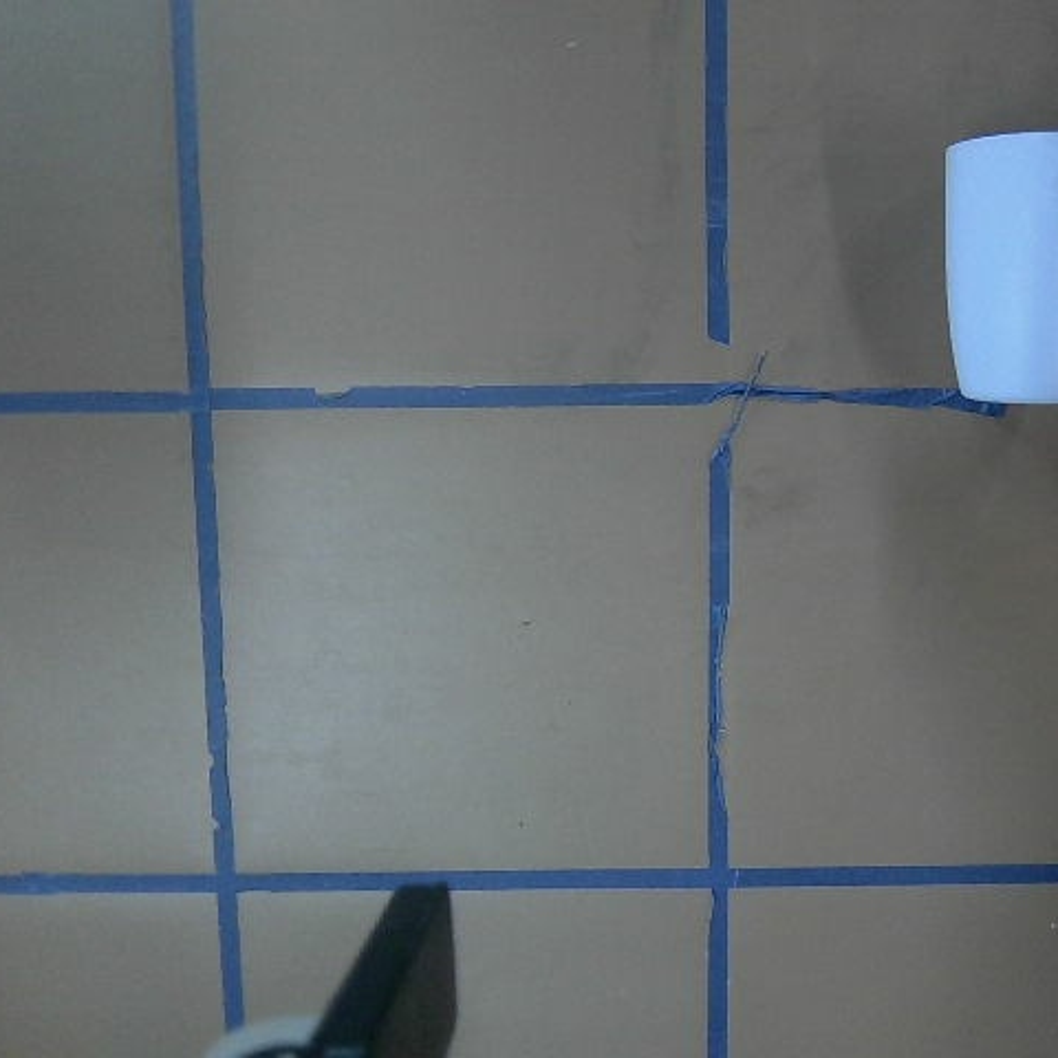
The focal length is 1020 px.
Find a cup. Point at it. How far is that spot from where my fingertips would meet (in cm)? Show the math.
Where the fingertips would meet: pixel (757, 901), depth ≈ 16.0 cm
Cup: pixel (1037, 199), depth ≈ 40.7 cm
Ahead = object depth − fingertip depth = 40.7 − 16.0 = 24.7 cm
Right of the fingertips ≈ 13.0 cm
Down from the fingertips ≈ -19.0 cm
Distance = √(ahead² + right² + down²) = √(24.7² + 13.0² + (-19.0)²) = 33.8 cm
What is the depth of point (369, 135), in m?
0.469
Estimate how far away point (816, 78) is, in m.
0.468
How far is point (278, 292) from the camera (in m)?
0.477
